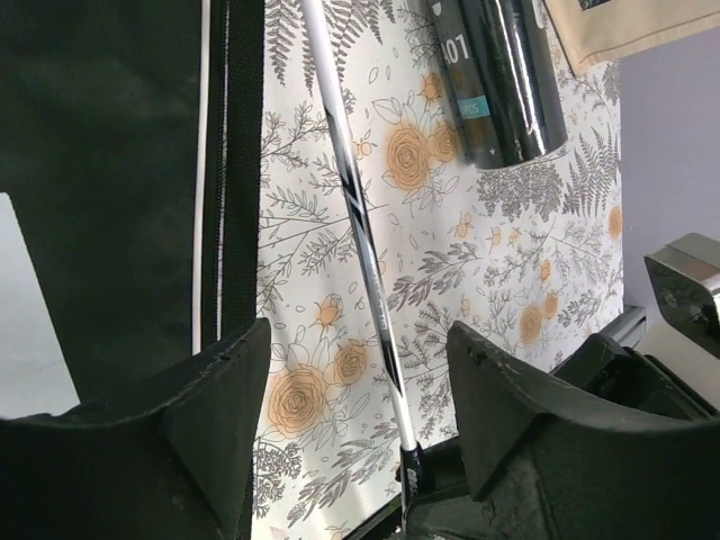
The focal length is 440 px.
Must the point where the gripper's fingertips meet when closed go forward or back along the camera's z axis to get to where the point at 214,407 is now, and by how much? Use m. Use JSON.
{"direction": "back", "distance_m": 0.054}

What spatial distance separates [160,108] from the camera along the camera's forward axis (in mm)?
176

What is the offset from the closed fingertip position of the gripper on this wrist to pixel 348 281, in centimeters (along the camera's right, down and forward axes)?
(-0.6, -1.5, 12.2)

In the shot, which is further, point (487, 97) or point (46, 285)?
point (487, 97)

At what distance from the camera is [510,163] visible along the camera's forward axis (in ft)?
0.98

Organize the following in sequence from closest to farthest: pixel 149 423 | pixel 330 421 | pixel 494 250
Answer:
pixel 149 423 < pixel 330 421 < pixel 494 250

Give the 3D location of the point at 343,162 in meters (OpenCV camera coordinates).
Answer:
(-0.006, -0.037, 0.145)

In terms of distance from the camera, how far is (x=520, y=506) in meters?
0.08

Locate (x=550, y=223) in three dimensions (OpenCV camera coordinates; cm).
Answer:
(18.6, -5.0, 42.9)

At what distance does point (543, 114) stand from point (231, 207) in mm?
211

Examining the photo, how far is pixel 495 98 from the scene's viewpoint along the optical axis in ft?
0.93

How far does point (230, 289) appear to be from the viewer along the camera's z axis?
221 millimetres

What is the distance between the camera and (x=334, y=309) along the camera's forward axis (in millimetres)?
267

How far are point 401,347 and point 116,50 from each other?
0.757 feet

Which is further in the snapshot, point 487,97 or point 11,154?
point 487,97

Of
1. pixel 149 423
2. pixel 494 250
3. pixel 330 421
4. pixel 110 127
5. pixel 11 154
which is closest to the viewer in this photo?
pixel 149 423

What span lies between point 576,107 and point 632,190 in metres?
0.20

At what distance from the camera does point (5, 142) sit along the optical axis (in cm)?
14.5

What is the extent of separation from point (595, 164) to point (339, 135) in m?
0.44

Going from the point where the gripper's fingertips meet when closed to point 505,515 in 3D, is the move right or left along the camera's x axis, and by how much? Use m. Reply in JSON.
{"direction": "right", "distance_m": 0.031}

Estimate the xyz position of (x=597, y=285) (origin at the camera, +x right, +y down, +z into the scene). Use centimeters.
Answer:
(27.9, 1.3, 51.4)

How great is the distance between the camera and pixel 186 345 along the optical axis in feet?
0.59

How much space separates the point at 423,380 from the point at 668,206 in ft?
1.49

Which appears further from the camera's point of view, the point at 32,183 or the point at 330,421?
the point at 330,421

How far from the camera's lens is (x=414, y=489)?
19.8 cm

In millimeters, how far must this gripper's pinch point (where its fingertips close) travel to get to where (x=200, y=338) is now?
77

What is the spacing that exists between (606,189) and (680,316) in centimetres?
36.2
